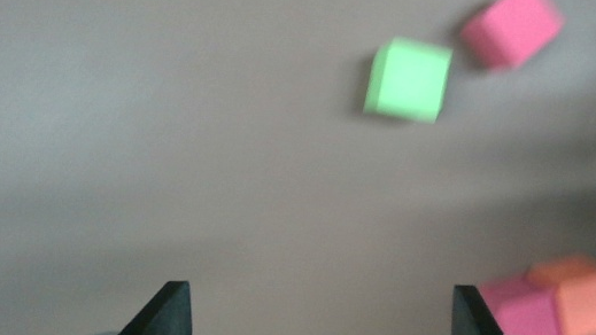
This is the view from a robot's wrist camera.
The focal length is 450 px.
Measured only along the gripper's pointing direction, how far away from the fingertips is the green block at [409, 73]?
26.9 cm
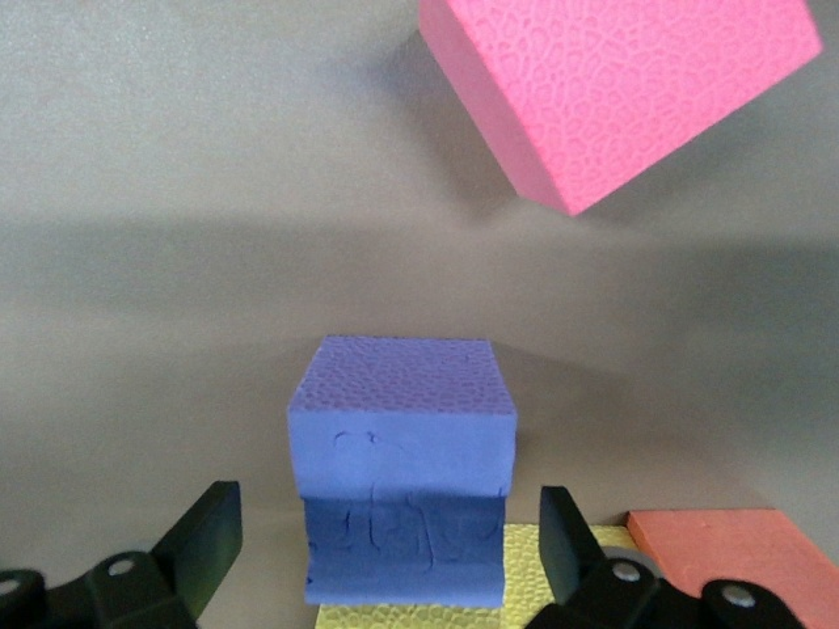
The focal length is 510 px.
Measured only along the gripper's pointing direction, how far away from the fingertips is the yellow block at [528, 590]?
0.9 cm
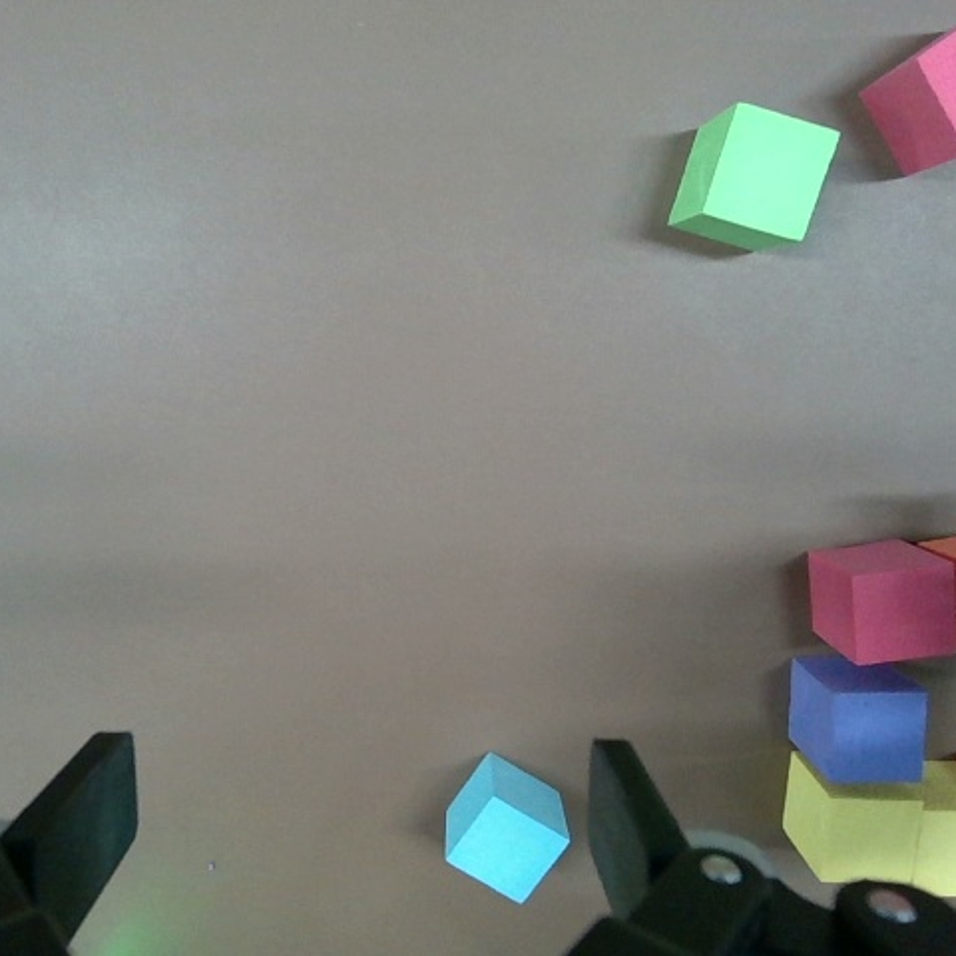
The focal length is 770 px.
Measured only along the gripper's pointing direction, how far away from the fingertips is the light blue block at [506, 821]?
32.7 cm
